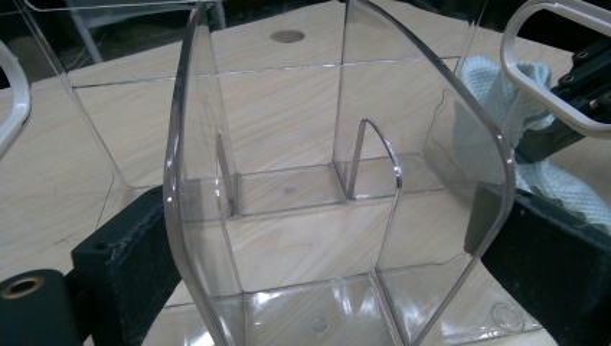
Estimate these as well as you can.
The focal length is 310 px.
What is the depth value of point (610, 173)? Say it as you would aloud. Answer: Twenty-five centimetres
the depth at point (311, 329)? Say it as you would aloud. Answer: Sixteen centimetres
From the camera's point of view, is point (35, 154) more than 15 centimetres away? True or false? Answer: True
Is point (310, 186) out past 16 centimetres from the camera? True or false? Answer: True
How far from the camera would you say point (149, 280) is? Say it as you would aloud. Answer: Seven centimetres
the camera and point (542, 166) more than 15 centimetres apart? True or false? Answer: True
Distance of point (381, 270) from the lens? Say it as you would aloud. Answer: Nineteen centimetres
